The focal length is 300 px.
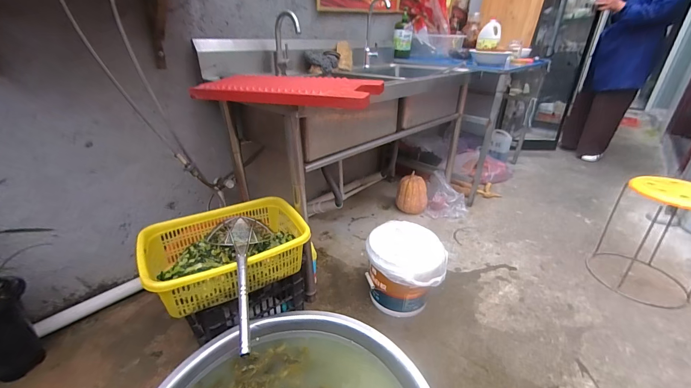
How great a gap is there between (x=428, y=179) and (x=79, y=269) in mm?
1770

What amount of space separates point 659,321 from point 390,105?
124.6 cm

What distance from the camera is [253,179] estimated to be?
132.7cm

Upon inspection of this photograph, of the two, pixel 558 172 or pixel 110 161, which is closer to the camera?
pixel 110 161

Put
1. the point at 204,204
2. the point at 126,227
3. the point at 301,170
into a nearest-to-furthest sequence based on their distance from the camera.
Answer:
the point at 301,170 < the point at 126,227 < the point at 204,204

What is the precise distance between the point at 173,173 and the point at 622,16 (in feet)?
9.388

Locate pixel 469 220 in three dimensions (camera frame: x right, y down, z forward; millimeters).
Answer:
(679, 146, 1662)

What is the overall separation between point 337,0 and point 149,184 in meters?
1.172

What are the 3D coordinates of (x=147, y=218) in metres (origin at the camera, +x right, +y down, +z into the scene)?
(-0.757, 0.094, 1.162)

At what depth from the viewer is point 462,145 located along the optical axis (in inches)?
89.57

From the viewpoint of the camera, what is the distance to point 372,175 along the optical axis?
204.8 centimetres

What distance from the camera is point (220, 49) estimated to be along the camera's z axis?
1.113 metres

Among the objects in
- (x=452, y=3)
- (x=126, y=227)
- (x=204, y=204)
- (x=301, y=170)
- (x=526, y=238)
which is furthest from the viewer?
(x=452, y=3)

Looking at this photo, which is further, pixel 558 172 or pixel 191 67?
pixel 558 172

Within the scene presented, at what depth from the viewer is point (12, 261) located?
87.1cm

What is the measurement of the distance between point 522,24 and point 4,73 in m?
2.620

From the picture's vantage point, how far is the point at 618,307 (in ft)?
3.750

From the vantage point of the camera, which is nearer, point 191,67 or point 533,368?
point 533,368

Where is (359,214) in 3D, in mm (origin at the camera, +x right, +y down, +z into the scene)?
(77, 115, 1692)

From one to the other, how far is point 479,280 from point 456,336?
0.325 meters

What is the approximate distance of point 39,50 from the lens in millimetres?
832

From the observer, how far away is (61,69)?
2.928 feet

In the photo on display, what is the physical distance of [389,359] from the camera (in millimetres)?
800
